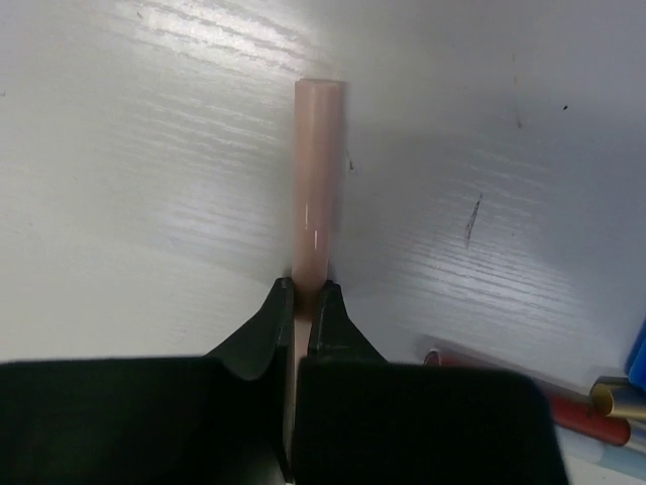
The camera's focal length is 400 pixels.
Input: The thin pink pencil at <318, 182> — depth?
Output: Somewhere near 12.4 cm.
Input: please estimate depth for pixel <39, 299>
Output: Approximately 16.2 cm.
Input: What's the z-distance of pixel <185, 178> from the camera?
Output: It's roughly 13.2 cm from the lens.
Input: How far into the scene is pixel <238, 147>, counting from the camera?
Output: About 12.6 cm.
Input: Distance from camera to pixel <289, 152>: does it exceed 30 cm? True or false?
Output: false
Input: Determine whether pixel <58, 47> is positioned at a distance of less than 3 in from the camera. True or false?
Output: false
